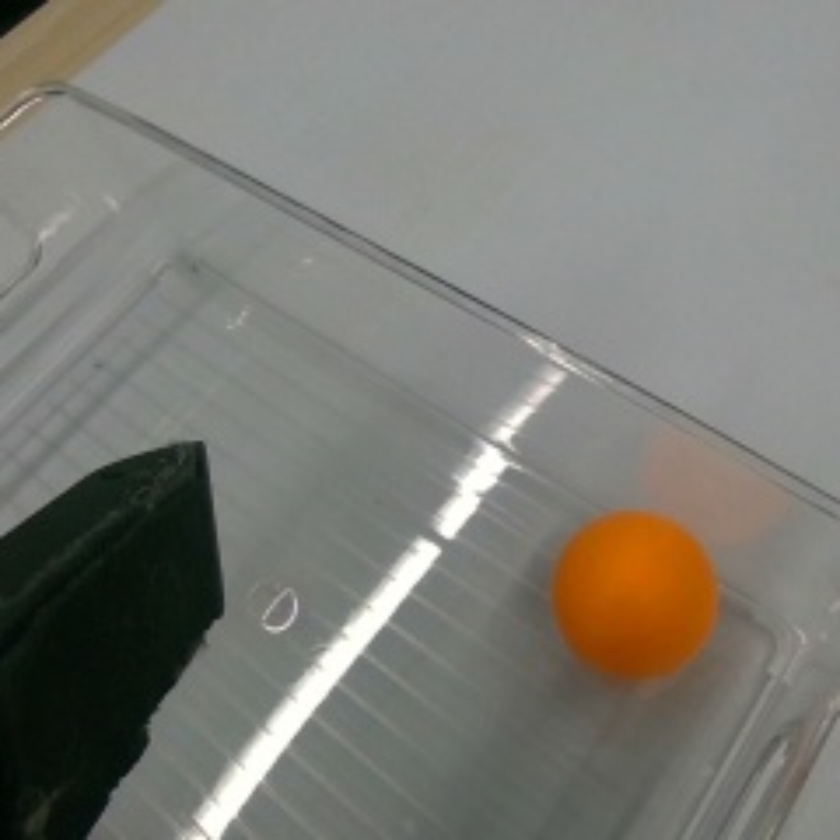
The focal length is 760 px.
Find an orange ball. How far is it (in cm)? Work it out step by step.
Location: (631, 575)
Opposite edges: (635, 512), (635, 677)
Apparent size = 677 - 512 = 165 px
Actual size: about 3.8 cm
Distance from the camera = focal length * actual size / apparent size = 760 * 3.8 / 165 = 17.5 cm
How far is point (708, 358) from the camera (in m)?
0.25
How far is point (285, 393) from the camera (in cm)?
25.9
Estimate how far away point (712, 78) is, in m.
0.30
